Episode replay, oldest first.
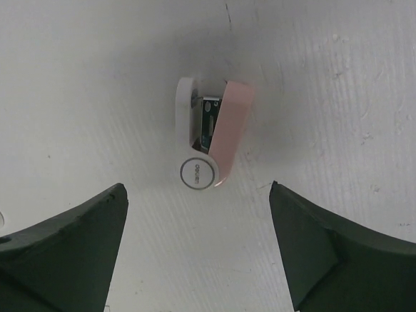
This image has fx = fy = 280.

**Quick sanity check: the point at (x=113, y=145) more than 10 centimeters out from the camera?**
Yes.

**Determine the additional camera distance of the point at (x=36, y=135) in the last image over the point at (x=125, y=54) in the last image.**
3 centimeters.

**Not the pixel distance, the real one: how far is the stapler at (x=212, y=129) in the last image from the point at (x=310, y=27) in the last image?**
8 centimeters.

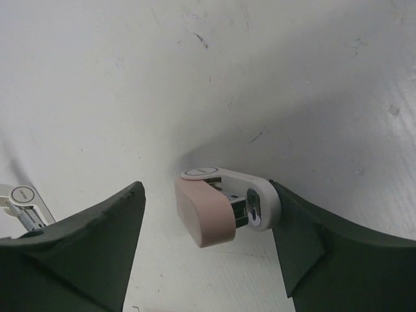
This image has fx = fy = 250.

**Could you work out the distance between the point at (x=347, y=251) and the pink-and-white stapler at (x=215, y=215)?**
6 centimeters.

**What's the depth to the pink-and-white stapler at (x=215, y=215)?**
11 centimeters.

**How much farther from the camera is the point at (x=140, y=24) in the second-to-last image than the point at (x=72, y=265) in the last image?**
9 centimeters.

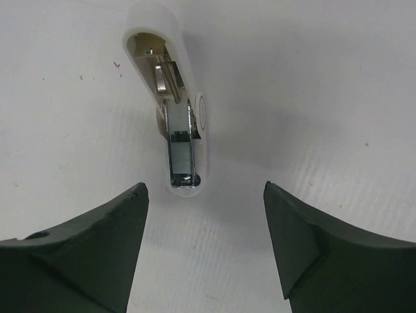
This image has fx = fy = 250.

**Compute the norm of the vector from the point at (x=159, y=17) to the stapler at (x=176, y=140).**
7 centimeters.

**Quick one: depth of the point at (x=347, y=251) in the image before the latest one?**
7 centimeters.

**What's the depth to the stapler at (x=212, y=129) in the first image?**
16 centimeters.

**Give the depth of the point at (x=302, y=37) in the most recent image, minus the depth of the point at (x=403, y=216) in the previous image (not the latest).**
3 centimeters.

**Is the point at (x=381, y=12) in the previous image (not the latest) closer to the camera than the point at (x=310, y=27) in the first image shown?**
Yes.

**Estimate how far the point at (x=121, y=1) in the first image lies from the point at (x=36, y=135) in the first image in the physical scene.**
12 centimeters.

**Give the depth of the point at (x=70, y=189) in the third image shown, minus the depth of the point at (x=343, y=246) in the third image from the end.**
11 centimeters.

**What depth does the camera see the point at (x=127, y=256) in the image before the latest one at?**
12 centimeters.

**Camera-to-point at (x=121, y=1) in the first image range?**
16 centimeters.

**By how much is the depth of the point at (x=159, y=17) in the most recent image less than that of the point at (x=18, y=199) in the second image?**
17 centimeters.

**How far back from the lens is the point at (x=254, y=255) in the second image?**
16 centimeters.

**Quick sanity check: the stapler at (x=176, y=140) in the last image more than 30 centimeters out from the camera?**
No.

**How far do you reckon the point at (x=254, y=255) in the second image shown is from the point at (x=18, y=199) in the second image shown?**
25 centimeters.

